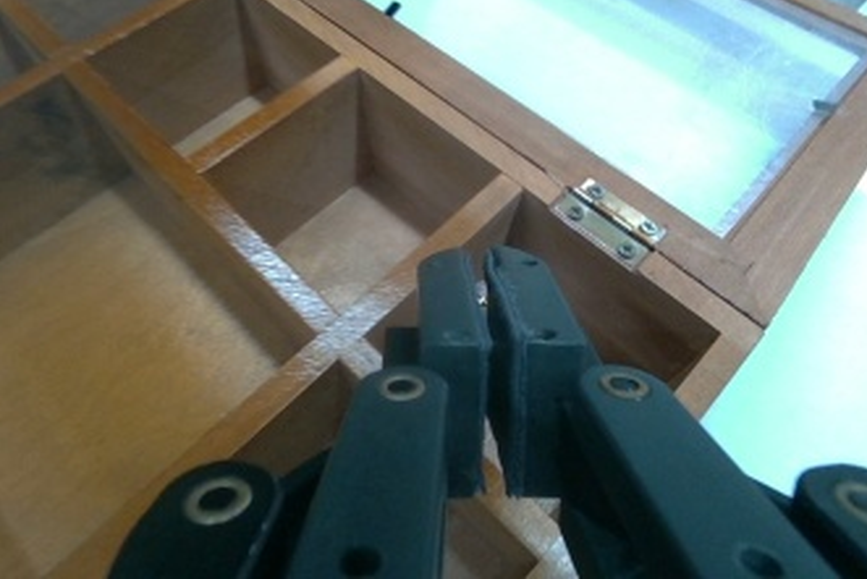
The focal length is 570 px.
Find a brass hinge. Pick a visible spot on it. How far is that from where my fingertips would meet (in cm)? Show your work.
Where the fingertips would meet: pixel (471, 297), depth ≈ 11.2 cm
Brass hinge: pixel (616, 229), depth ≈ 13.9 cm
Ahead = object depth − fingertip depth = 13.9 − 11.2 = 2.7 cm
Right of the fingertips ≈ 3.8 cm
Down from the fingertips ≈ -1.5 cm
Straight-line distance = √(ahead² + right² + down²) = √(2.7² + 3.8² + (-1.5)²) = 4.9 cm
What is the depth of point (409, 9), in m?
0.257
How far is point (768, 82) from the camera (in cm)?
23.5
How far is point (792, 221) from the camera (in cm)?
14.6
